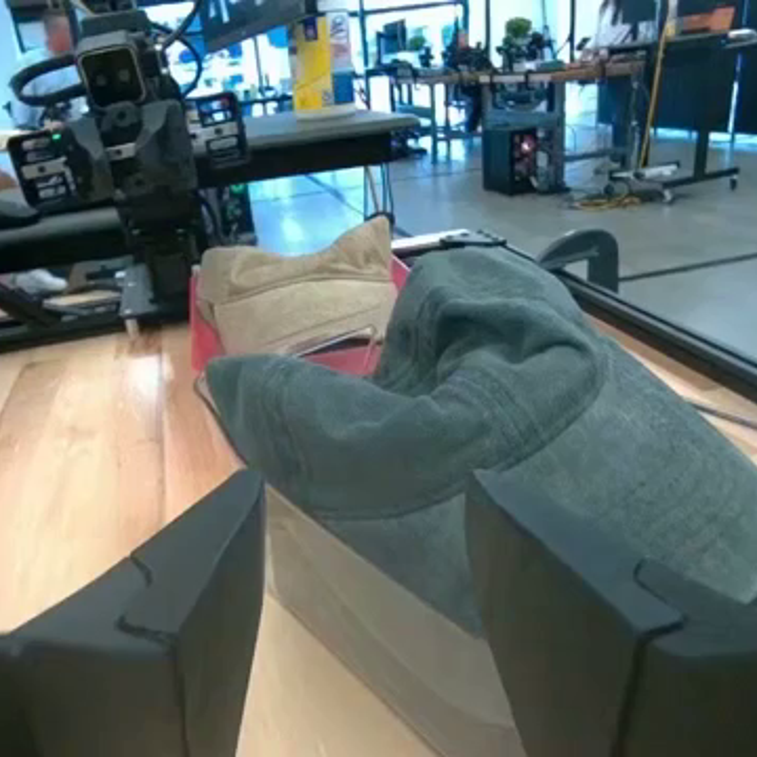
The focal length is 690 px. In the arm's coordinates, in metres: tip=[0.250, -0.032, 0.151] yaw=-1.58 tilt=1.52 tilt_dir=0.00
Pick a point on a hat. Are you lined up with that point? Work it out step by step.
Hat: pixel (278, 301)
Going straight down, the gripper lands: below the picture
Error right in the picture ≈ -0.045 m
Error up in the picture ≈ 0.386 m
Picture right, in the arm's axes = (cos(yaw), sin(yaw)) = (cos(-1.58), sin(-1.58)) = (-0.009, -1.000)
Picture up, in the arm's axes = (-sin(yaw), cos(yaw)) = (1.000, -0.009)
Move = error right * picture right + error up * picture up = -0.045 * (-0.009, -1.000) + 0.386 * (1.000, -0.009) = (0.386, 0.042) m
Goal = tip + move = (0.250, -0.032) + (0.386, 0.042) = (0.636, 0.010) m
Distance to move = sqrt(0.386^2 + 0.042^2) = 0.388 m
Lined up (within 0.02 m)? 0.388 >= 0.02, so no
